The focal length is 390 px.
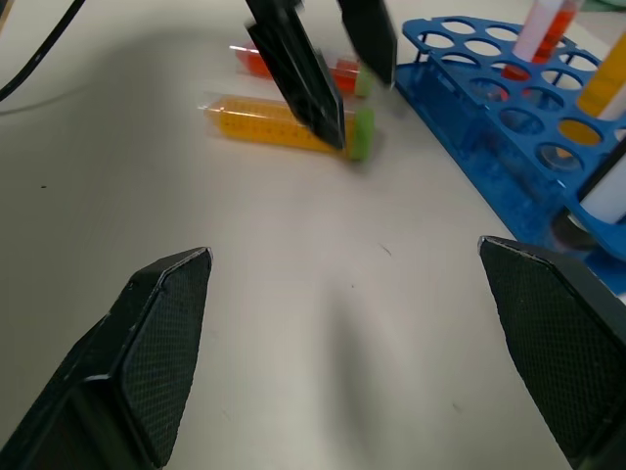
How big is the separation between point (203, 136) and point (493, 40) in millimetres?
235

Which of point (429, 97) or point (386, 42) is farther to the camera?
point (429, 97)

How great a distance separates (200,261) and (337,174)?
170 mm

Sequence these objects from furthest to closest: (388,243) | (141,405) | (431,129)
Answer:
(431,129) → (388,243) → (141,405)

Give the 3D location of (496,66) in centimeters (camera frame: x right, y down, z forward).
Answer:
(13.7, -12.3, 27.9)

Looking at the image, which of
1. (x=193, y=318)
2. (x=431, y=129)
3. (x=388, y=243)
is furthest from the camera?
(x=431, y=129)

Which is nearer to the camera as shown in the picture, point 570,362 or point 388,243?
point 570,362

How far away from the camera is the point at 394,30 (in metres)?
0.226

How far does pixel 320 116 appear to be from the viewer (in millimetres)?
200

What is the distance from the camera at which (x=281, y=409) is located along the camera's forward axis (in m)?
0.157

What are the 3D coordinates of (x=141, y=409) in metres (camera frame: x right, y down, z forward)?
(-0.026, 0.028, 0.060)

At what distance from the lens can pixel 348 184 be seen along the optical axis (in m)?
0.246

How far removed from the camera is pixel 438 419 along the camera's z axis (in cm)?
15.8

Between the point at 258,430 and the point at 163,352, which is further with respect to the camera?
the point at 258,430

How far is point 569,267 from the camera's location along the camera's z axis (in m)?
0.071

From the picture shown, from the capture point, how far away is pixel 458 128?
0.267 metres

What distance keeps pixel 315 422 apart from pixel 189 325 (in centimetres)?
9.6

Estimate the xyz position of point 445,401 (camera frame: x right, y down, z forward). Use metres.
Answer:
(0.058, 0.071, 0.163)

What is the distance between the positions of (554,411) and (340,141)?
0.167 m

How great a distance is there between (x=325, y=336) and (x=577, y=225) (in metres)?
0.146

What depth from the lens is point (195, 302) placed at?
87 millimetres

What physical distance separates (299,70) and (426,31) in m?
0.171

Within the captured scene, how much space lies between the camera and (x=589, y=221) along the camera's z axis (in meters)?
0.191
